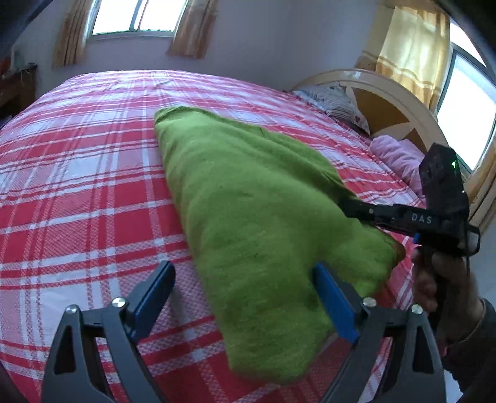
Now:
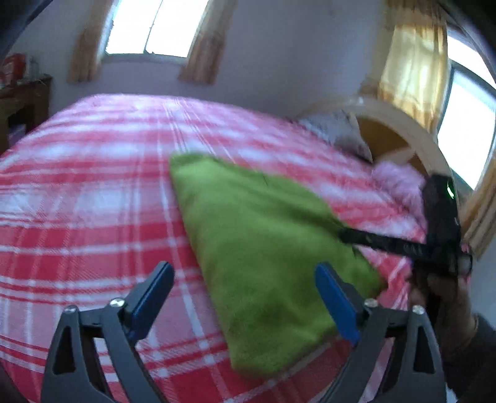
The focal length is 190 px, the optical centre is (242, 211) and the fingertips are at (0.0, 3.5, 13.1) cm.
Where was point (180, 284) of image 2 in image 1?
[161, 255]
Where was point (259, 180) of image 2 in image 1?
[256, 133]
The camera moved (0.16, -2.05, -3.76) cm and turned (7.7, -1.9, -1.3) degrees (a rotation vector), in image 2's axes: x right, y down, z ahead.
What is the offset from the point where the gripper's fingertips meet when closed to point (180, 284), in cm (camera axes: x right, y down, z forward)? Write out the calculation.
In image 1: (161, 255)
Lens distortion: small
Corrected for the turn = (161, 255) rotated by (-7.7, 1.9, 1.3) degrees = (164, 280)
Shift in x = 164 - 180 = -16 px
Pixels from centre = 164 - 242 = -78 px
Depth = (focal length * move right - pixels from centre * move ahead) / shift = (190 * 0.16 - (-78) * (-3.76)) / (-16) = (30.4 - 293.28) / (-16) = -262.88 / (-16) = 16.4 cm
Right of the camera ~ -5.8 cm
Down from the camera ~ 6.9 cm
From the fingertips = (right, down, depth) - fingertips = (-5.8, 6.9, 16.4) - (0.0, 3.5, 13.1) = (-5.8, 3.4, 3.3) cm
If I closed now, would that point be between the fingertips? no
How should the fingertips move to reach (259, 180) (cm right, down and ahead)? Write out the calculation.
In image 1: (256, 133)
Lens distortion: too large to triangulate
Estimated depth ~ 27.7 cm
Right of the camera = (x - centre x) * depth / focal length = (259 - 242) * 27.7 / 190 = 2.5 cm
Down from the camera = (y - centre y) * depth / focal length = (180 - 211) * 27.7 / 190 = -4.5 cm
From the fingertips = (right, down, depth) - fingertips = (2.5, -4.5, 27.7) - (0.0, 3.5, 13.1) = (2.5, -8.0, 14.6) cm
If I closed now, would that point be between the fingertips? no
